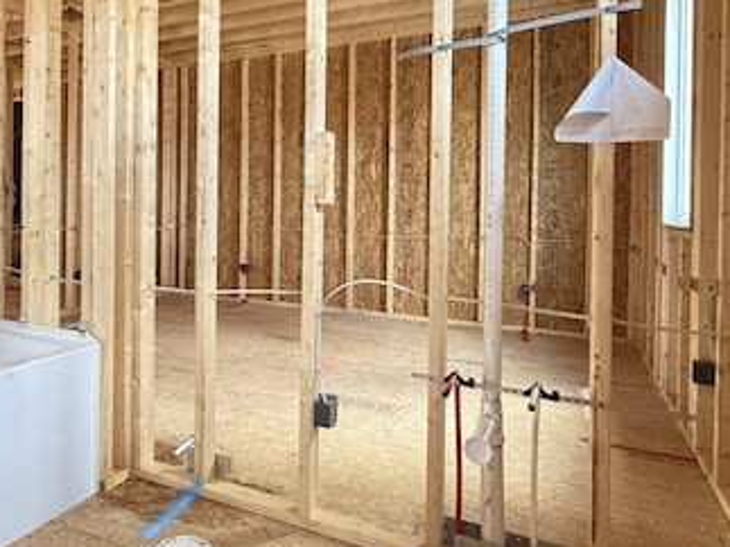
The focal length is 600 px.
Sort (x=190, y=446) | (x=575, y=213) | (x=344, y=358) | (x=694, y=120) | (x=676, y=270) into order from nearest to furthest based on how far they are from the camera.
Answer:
(x=190, y=446) → (x=694, y=120) → (x=676, y=270) → (x=344, y=358) → (x=575, y=213)

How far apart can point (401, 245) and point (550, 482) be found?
3.81 m

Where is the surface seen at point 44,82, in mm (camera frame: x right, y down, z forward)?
(-1416, -842, 2336)

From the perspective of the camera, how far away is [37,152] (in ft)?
7.73

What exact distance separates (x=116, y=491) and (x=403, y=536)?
3.68 feet

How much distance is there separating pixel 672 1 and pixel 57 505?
14.8ft

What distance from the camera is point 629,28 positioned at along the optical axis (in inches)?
223

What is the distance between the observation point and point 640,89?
174cm

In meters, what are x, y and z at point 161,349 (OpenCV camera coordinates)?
(-1.63, 0.60, 4.57)

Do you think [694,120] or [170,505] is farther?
[694,120]

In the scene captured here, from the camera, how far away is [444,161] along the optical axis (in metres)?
1.99

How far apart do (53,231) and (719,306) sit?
2860 millimetres

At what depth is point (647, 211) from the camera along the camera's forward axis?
512cm

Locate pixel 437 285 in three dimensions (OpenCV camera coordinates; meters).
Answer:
(0.21, 0.03, 2.07)

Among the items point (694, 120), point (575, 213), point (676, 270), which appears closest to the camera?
point (694, 120)

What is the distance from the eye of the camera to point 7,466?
1.86 metres

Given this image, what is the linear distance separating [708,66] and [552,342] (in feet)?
10.5

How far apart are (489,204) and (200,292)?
113 centimetres

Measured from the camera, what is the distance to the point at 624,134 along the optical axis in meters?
1.75

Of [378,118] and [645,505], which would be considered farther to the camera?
[378,118]

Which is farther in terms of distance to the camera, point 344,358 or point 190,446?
point 344,358

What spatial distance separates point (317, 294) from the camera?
220 cm

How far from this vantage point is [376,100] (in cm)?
637
